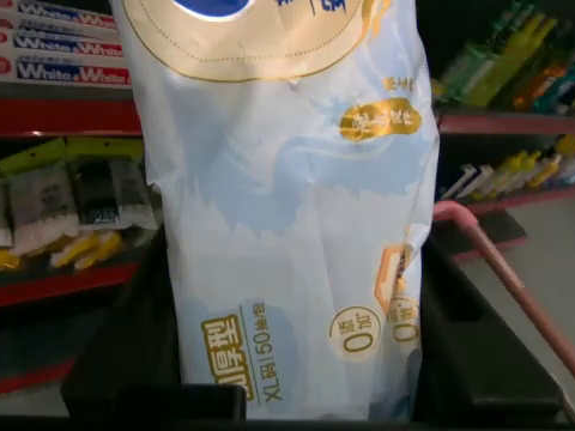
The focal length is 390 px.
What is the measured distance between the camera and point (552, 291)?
7.394 ft

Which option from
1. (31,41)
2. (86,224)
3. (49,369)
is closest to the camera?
(31,41)

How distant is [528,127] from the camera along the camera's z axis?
1.080m

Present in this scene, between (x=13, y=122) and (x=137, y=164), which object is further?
(x=137, y=164)

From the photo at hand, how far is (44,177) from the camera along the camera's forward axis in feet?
2.438

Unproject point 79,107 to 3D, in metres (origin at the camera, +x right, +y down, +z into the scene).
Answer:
(-0.245, -0.127, 0.441)

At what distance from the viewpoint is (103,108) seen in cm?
45.6

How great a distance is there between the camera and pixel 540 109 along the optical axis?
43.59 inches

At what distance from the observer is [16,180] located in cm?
74.3

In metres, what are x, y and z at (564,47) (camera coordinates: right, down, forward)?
(0.634, -0.388, 0.966)

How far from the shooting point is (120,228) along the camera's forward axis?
28.58 inches

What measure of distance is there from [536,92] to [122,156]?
1005mm

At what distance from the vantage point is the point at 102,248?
0.732 m

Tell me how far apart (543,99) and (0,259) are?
52.01 inches

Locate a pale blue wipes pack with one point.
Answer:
(280, 240)

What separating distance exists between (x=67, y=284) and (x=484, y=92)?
0.975 meters

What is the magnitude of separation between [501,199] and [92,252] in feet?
4.371

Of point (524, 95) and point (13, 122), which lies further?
point (524, 95)
